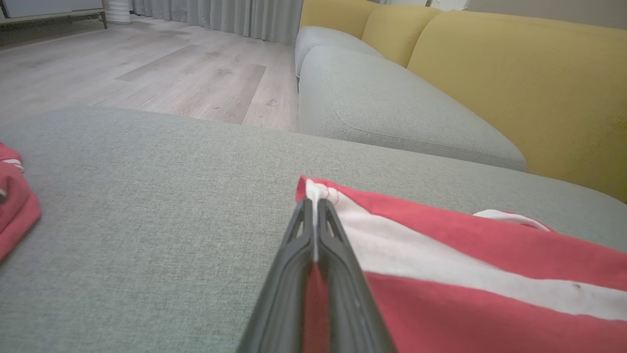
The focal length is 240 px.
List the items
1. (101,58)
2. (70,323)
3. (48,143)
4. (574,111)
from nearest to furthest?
(70,323) → (48,143) → (574,111) → (101,58)

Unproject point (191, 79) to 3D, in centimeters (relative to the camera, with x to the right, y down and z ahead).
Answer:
(-75.2, -66.3, 145.3)

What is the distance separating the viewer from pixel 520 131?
685 mm

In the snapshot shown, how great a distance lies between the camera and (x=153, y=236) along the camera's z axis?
0.159 m

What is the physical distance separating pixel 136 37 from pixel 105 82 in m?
1.144

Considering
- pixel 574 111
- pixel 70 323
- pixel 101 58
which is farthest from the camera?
pixel 101 58

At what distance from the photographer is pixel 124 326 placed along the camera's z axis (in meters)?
0.117

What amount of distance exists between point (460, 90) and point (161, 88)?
4.744 feet

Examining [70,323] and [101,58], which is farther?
[101,58]

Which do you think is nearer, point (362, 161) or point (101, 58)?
point (362, 161)

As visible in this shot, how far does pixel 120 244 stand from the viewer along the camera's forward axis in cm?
15.0

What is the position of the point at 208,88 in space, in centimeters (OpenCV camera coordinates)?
(-61.4, -57.5, 138.6)

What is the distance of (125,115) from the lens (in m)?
0.293

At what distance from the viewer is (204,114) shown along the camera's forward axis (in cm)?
112.5

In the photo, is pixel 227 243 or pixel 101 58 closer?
pixel 227 243

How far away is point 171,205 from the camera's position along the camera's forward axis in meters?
0.183

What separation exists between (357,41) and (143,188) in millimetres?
1962

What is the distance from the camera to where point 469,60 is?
93.4 centimetres

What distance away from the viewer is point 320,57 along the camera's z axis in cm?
106.5

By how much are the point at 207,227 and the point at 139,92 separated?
1.372m

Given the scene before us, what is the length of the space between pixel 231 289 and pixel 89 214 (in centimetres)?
11.9

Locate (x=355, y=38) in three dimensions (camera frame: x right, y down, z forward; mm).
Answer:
(336, -1207, 1926)

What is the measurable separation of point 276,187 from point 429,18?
1.605 metres
